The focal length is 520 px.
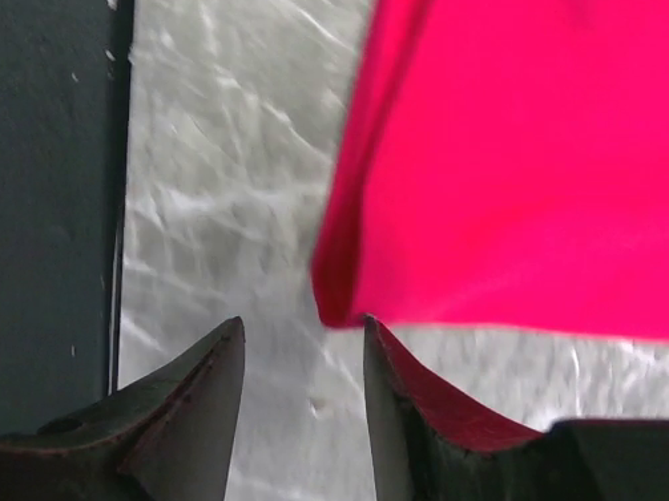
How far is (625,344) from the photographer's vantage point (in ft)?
0.69

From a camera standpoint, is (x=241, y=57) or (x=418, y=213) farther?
(x=418, y=213)

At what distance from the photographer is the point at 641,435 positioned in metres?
0.03

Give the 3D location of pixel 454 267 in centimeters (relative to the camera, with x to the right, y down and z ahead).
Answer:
(3.9, 0.6, 17.1)

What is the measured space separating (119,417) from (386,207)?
0.10 m

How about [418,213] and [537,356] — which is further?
[537,356]

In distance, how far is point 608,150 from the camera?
0.16 m

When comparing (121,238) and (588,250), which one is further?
(588,250)

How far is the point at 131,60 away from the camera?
13.1 cm

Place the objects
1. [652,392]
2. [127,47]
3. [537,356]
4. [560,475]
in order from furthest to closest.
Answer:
[652,392] > [537,356] > [127,47] > [560,475]

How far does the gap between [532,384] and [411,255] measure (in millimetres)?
89

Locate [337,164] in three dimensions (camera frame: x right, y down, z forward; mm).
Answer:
(1, -25, 154)

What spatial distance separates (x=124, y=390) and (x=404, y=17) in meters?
0.11

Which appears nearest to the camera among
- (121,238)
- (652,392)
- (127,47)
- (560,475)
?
(560,475)

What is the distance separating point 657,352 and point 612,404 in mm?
30

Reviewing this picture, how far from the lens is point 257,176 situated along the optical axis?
5.95 inches

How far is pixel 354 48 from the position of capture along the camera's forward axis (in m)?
0.14

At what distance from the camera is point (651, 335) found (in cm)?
20.5

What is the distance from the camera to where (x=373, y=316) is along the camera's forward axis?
17.6 cm

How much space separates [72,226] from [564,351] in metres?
0.18

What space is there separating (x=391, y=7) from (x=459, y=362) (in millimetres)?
127

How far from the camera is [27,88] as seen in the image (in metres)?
0.13

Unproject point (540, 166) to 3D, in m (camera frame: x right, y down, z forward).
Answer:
(0.062, -0.025, 0.160)
